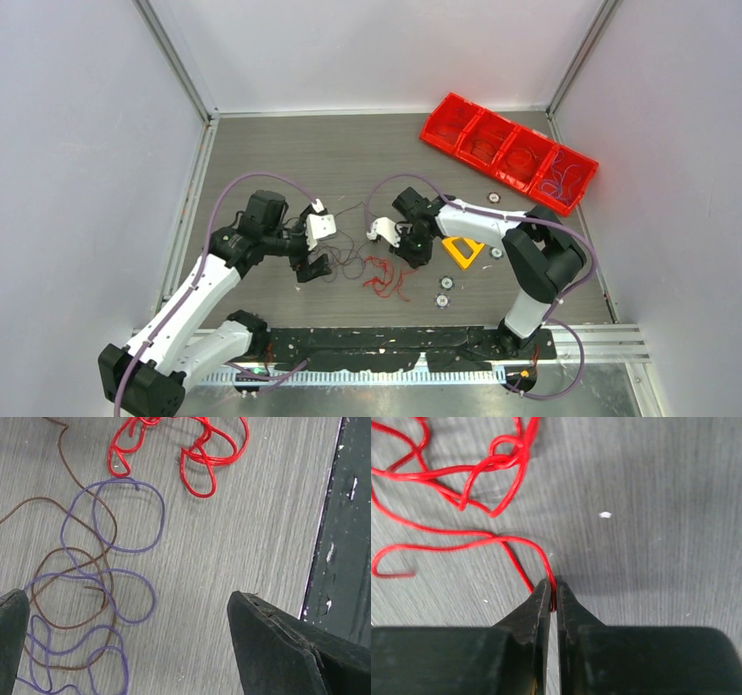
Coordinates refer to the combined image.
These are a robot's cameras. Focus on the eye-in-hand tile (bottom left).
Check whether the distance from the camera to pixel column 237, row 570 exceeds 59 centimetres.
No.
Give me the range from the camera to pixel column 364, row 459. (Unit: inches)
12.5 inches.
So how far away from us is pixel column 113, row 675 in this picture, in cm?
29.1 centimetres.
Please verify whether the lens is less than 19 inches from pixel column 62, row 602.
Yes.
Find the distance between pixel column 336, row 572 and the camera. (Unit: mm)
312 millimetres.
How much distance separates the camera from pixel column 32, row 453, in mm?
292 millimetres.
